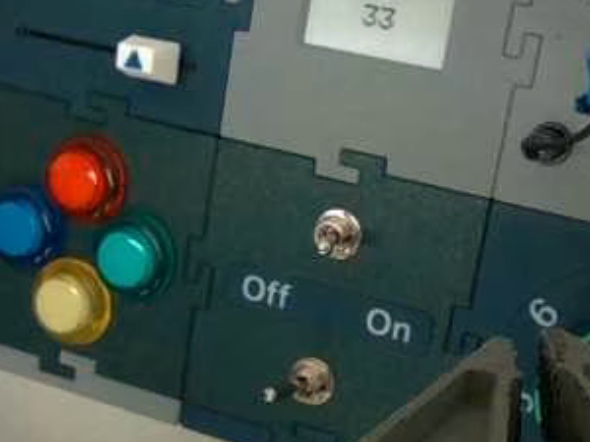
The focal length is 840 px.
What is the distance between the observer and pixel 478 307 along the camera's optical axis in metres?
0.267

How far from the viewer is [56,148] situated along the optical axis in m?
0.332

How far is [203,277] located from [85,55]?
9.0 centimetres

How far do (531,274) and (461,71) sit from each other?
0.068 meters

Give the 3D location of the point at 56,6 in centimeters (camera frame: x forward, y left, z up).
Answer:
(32.4, 8.3, 7.7)

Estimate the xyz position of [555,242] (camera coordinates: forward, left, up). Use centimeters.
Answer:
(25.3, -8.1, -0.7)

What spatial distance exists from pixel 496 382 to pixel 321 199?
0.592ft

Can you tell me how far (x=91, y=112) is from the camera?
0.323 meters

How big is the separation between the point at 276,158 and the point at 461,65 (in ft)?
0.235

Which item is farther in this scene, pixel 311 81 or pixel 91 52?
pixel 91 52

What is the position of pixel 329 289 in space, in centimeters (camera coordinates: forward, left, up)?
(28.9, -1.3, -2.3)

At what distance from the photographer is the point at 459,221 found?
0.872ft

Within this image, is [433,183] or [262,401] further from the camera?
[262,401]

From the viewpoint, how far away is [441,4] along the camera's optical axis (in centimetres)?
26.0

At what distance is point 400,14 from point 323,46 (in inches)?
1.11

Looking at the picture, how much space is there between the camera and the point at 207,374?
0.315m

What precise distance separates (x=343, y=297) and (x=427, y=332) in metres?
0.032

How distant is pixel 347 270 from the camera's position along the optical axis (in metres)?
0.286

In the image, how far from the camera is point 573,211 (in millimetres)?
249

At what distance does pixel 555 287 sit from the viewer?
0.255 metres
